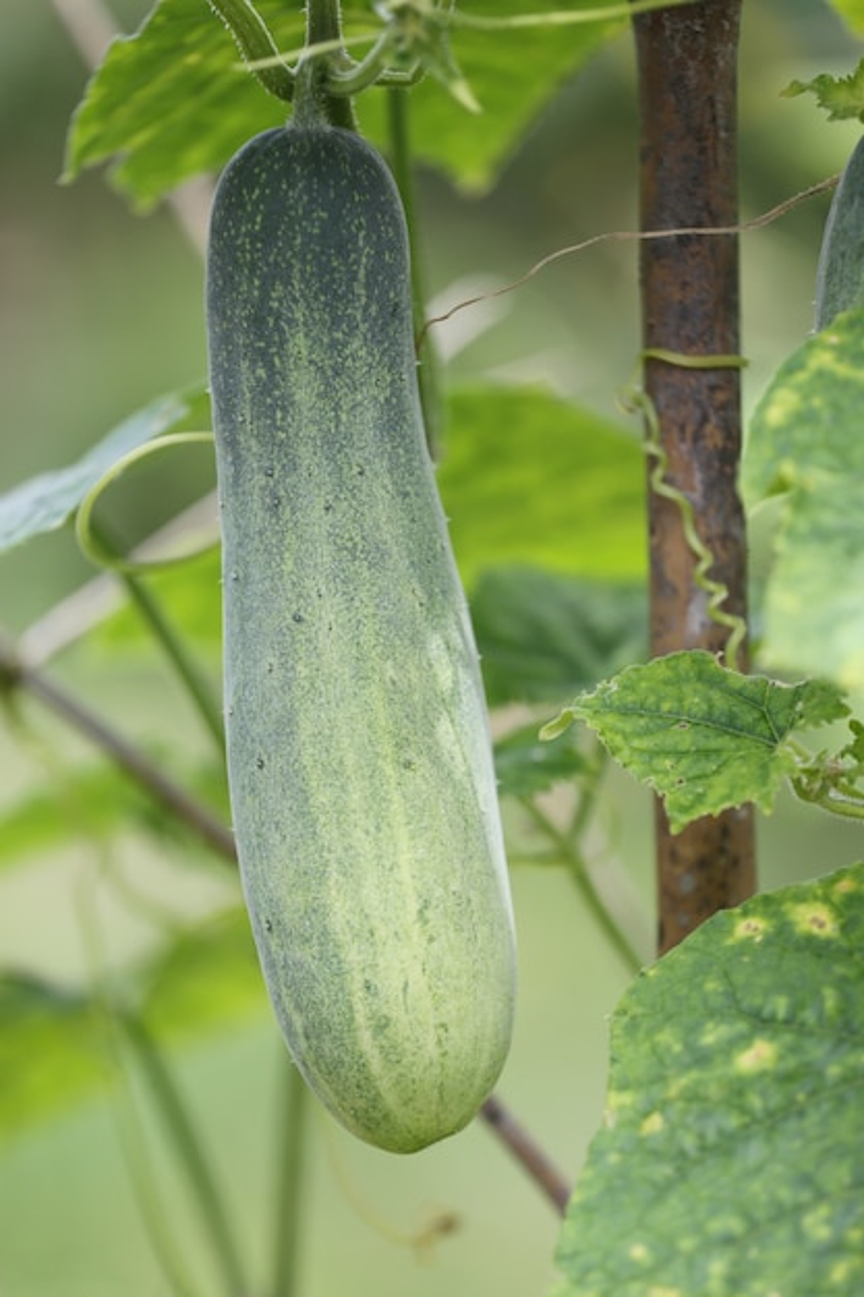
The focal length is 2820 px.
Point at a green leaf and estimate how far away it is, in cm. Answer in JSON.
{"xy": [703, 730], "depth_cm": 52.7}
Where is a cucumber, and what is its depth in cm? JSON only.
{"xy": [349, 655], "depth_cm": 54.4}
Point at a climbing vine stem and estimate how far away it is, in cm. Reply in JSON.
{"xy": [680, 496], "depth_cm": 58.3}
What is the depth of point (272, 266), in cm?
56.6
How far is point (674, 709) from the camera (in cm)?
52.6
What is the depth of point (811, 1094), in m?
0.499
